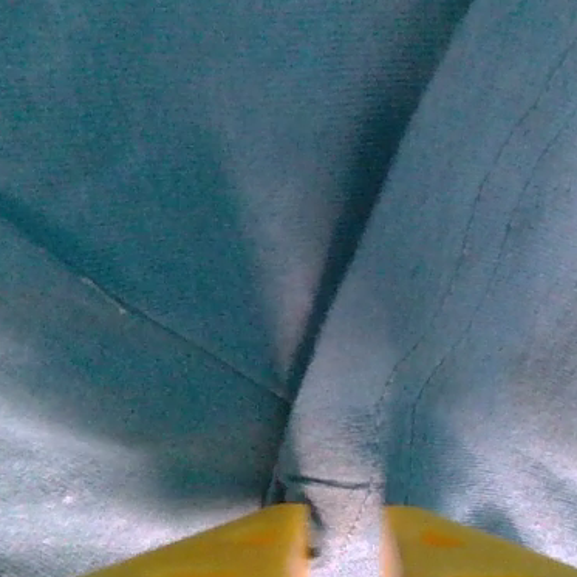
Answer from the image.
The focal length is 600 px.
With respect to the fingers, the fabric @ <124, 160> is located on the left.
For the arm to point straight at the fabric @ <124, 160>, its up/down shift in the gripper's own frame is 5.7 cm up.
